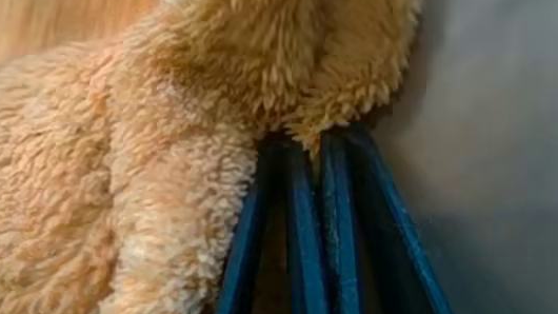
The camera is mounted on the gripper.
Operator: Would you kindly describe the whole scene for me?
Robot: Fluffy, light tan material fills much of the left and upper part of the view, with dark, blue-tinted gripper fingers reaching up to it from the bottom. A plain grey surface lies on the right, and a blurry wood-toned area shows in the top left corner.
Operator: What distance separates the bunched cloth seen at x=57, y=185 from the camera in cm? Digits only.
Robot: 15.0
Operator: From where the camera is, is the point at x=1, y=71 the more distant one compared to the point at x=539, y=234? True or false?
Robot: true
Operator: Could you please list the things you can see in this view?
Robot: Fluffy tan fabric, dark gripper fingers, grey surface, wood-toned area
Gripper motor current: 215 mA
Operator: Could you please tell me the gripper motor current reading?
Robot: The gripper motor current is 215 mA.
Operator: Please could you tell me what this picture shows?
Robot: It shows a close-up of dark gripper fingers meeting a fluffy, tan piece of material beside a plain grey surface.
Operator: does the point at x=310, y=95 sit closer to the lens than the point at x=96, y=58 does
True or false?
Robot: true
